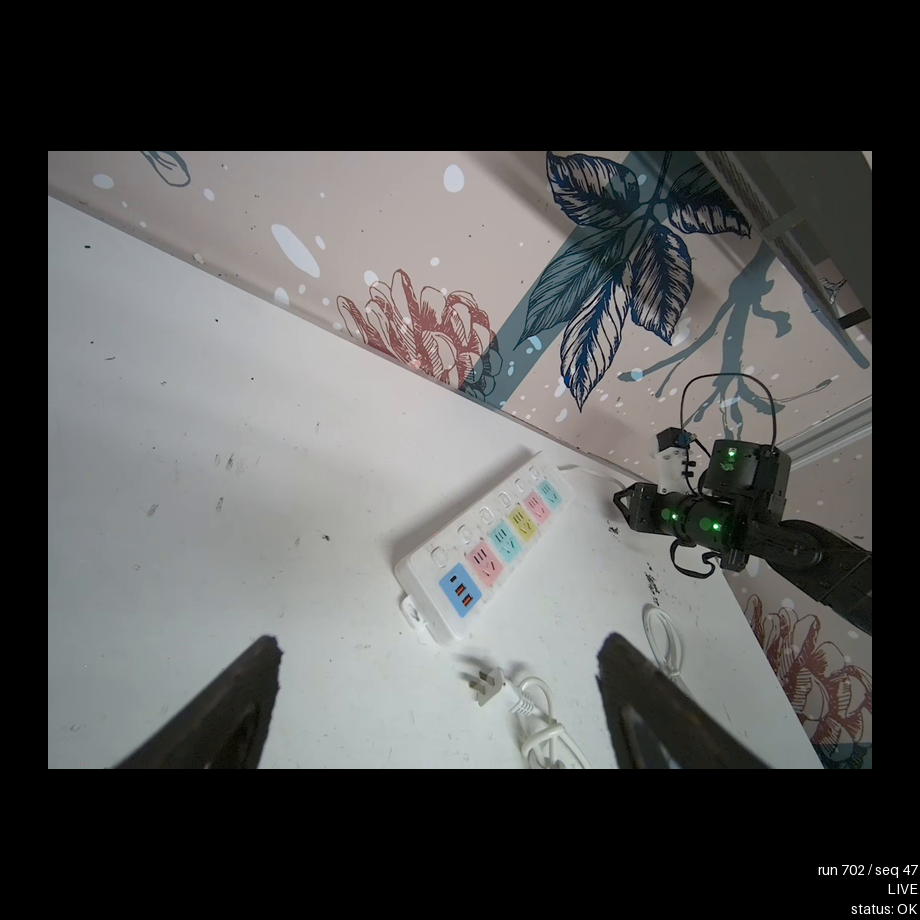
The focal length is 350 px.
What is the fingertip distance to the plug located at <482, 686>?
0.238 metres
